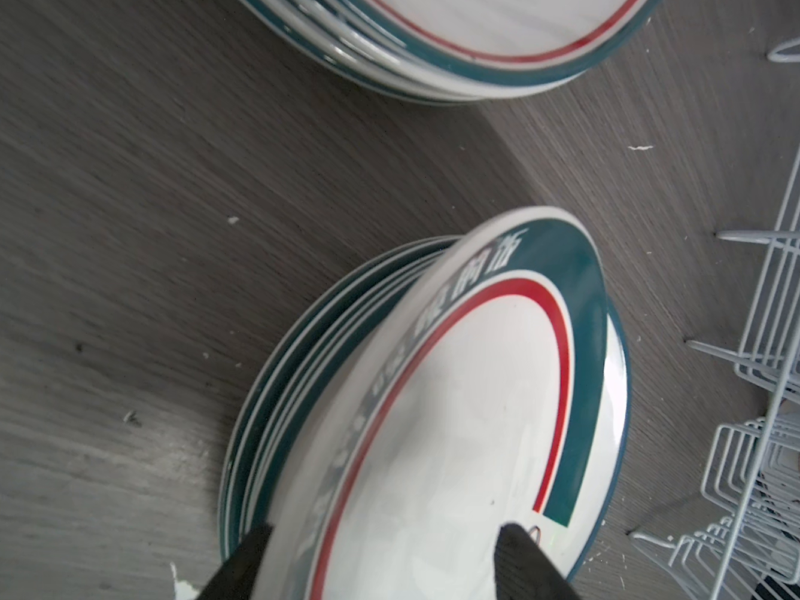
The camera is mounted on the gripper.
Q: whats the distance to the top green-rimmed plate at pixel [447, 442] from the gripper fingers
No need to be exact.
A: 5 centimetres.
